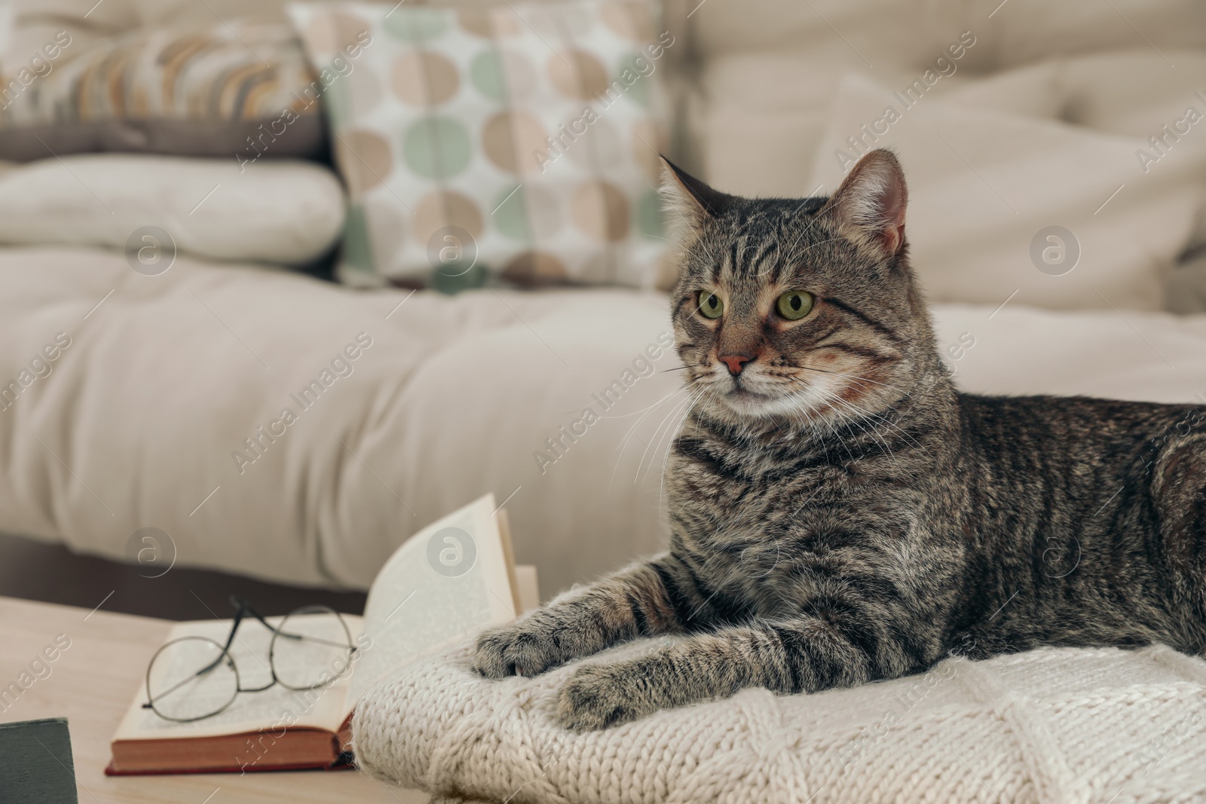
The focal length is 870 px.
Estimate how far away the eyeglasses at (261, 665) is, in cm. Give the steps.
Endpoints: (143, 704), (356, 647)
Real size ≈ 23.0 cm
Apparent size = √((356 - 143)² + (704 - 647)²) = 220 px
Distance from the camera = focal length · real size / apparent size = 870 · 23.0 / 220 = 91.0 cm
